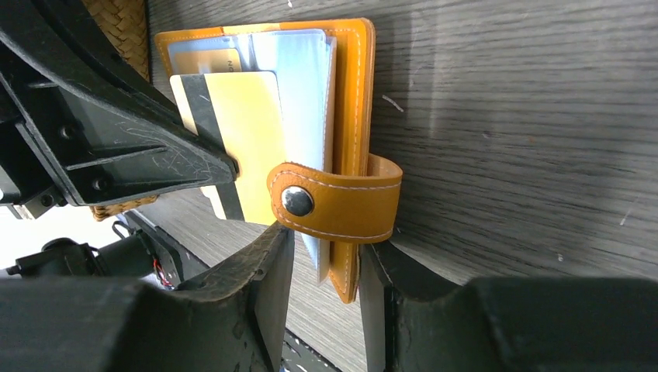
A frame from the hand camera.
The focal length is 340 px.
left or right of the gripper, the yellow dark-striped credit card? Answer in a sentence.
In the photo, the yellow dark-striped credit card is found to the left of the gripper.
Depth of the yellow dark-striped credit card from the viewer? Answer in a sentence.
The yellow dark-striped credit card lies at roughly 5.4 inches from the camera.
